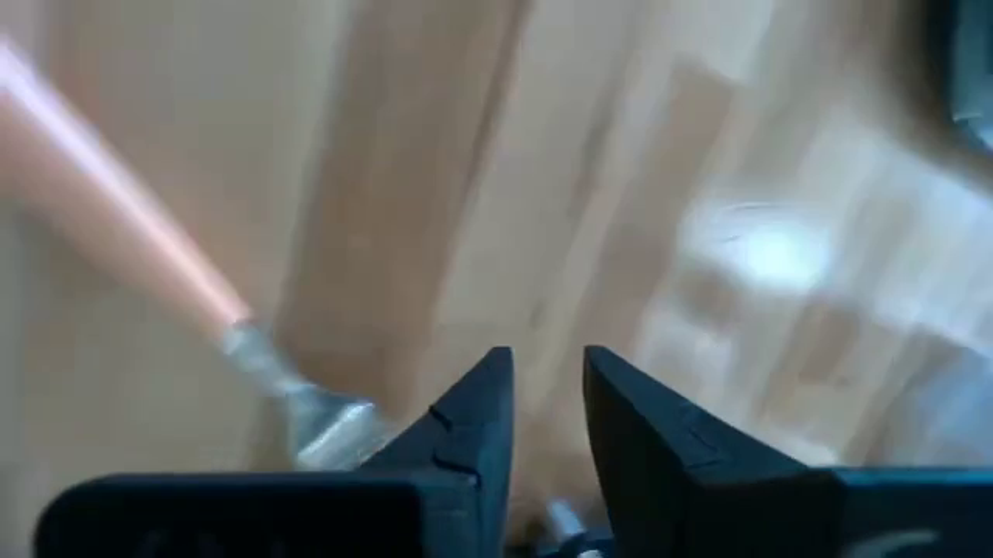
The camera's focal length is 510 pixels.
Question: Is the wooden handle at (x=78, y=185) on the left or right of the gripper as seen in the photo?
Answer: Left

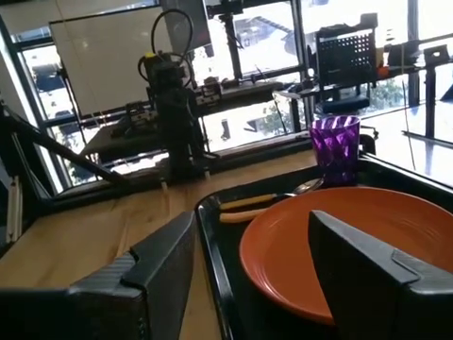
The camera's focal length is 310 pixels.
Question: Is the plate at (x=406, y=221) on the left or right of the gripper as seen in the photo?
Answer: Right

